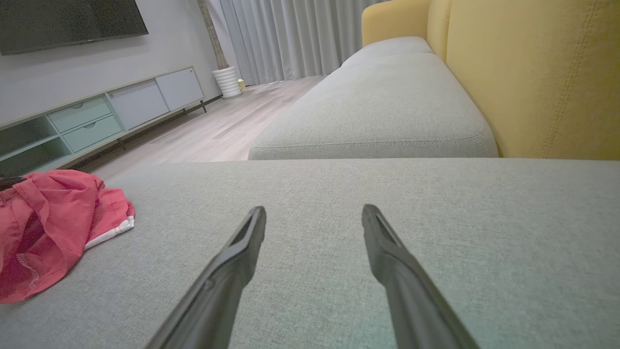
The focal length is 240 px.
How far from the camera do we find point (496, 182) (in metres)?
0.242

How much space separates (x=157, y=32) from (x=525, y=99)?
337.6 cm

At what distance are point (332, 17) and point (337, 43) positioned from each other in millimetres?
315

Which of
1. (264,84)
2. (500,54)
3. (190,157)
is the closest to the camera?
(500,54)

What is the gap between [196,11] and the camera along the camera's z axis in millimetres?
2981

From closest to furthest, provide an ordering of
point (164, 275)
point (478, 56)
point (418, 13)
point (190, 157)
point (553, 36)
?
point (164, 275)
point (553, 36)
point (478, 56)
point (190, 157)
point (418, 13)

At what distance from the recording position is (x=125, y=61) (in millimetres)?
2260

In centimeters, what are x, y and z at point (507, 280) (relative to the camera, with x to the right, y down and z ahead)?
(12.9, 5.6, 15.1)

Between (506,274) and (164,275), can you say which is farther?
(164,275)

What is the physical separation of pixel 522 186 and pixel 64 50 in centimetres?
295.3

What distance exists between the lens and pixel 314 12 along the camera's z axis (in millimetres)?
3146

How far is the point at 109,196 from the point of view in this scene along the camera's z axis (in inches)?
13.99

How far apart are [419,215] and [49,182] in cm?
46.4

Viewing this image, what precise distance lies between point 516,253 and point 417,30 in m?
2.678

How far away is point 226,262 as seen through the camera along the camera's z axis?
0.254ft

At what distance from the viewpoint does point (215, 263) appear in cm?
7.8

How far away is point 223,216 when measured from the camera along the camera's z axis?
0.274 meters

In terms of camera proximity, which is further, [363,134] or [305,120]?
[305,120]

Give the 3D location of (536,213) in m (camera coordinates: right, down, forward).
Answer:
(0.191, 0.016, 0.194)

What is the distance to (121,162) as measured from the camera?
1852 millimetres

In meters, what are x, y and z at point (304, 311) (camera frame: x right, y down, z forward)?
(-0.004, 0.079, 0.161)

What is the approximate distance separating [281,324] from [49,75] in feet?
9.061
